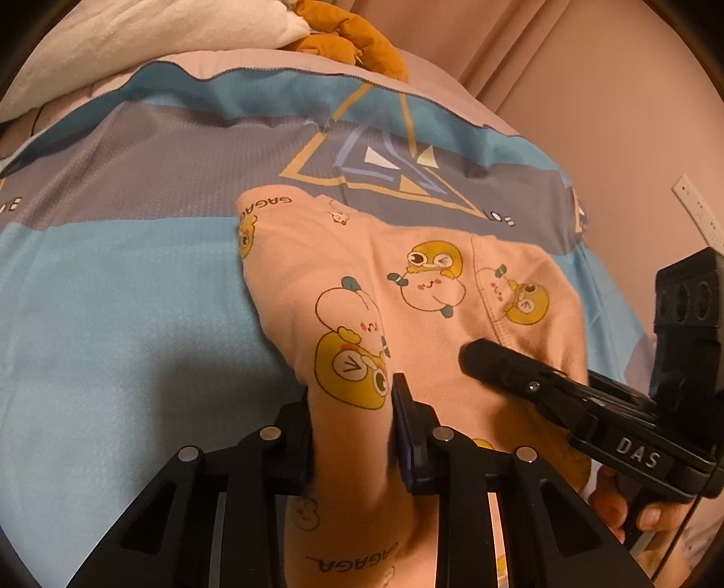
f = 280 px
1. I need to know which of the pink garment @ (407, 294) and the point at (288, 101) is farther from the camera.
the point at (288, 101)
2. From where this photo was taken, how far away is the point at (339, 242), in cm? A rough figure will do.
~12 centimeters
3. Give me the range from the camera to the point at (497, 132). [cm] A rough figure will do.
~29 centimeters
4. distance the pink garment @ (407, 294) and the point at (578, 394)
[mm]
~96 millimeters
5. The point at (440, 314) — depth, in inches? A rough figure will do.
~6 inches
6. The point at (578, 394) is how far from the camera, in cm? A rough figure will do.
~8 centimeters
